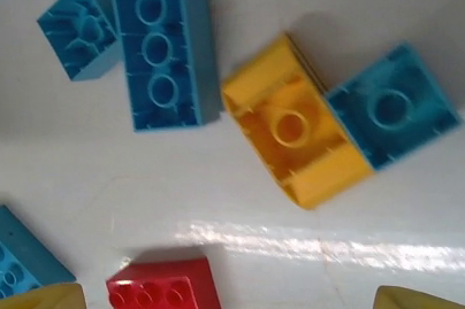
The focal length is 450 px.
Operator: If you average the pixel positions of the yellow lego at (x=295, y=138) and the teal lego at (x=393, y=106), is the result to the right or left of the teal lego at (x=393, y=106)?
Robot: left
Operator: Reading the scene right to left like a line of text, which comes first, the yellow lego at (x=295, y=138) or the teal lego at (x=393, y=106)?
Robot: the teal lego
